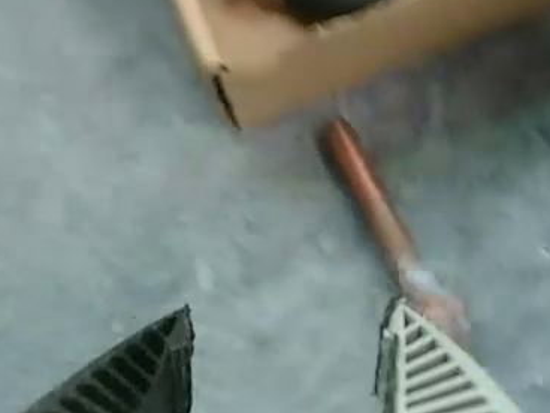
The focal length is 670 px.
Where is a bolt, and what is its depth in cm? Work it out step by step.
Location: (374, 216)
Opposite edges: (325, 128), (459, 341)
Size in pixels = √((459 − 325)² + (341 − 128)²) = 252 px
True size ≈ 7.6 cm
Depth = focal length × true size ÷ size in pixels = 670 × 7.6 ÷ 252 = 20.2 cm
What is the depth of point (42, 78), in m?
0.24
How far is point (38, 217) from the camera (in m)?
0.23
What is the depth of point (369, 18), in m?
0.17
